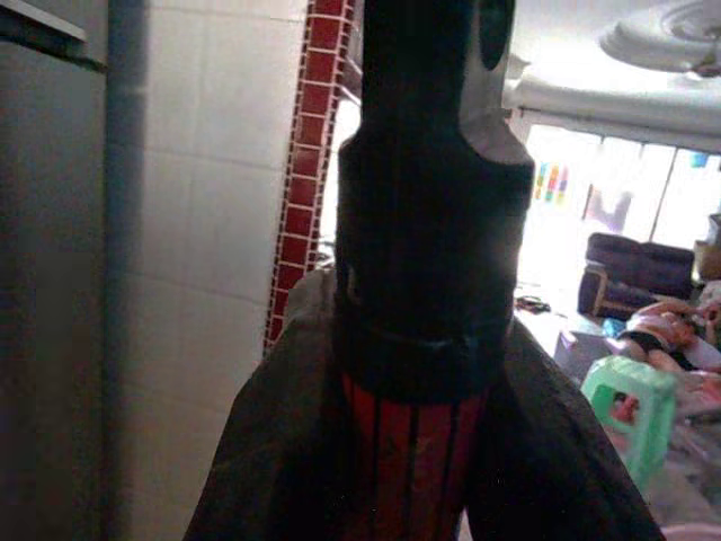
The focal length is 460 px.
Prompt: the depth at the red handle at pixel (412, 455)?
A: 6.1 cm
B: 3.8 cm
Response: A

Prompt: From this vantage point, how far off is point (204, 182)?
A: 165.1 cm
B: 82.1 cm
Response: B

Prompt: Compute the depth of point (246, 46) in camera coordinates.
A: 340.5 cm
B: 727.4 cm
C: 159.4 cm
D: 74.6 cm
Response: D

Prompt: Tell me how far it is between the red handle at pixel (412, 455) and point (222, 205).
A: 81.5 cm
B: 133.7 cm
Response: A

